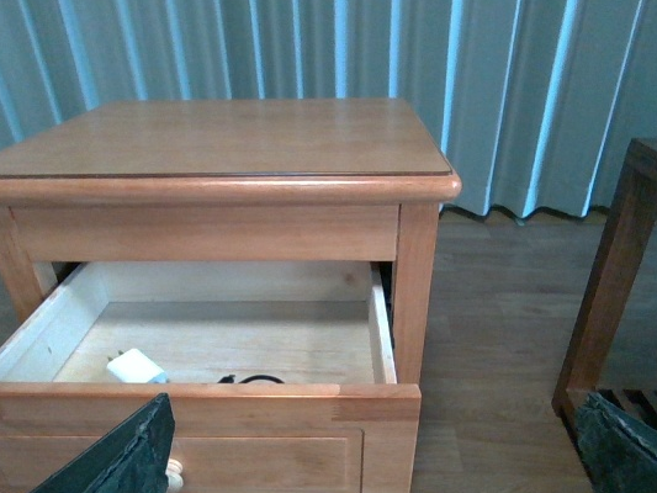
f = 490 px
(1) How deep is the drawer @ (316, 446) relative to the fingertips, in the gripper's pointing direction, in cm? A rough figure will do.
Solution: Around 18 cm forward.
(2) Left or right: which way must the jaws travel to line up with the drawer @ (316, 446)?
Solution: My answer: left.
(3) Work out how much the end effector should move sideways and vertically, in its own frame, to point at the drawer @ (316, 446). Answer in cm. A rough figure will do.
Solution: Shift 2 cm left and 20 cm down.
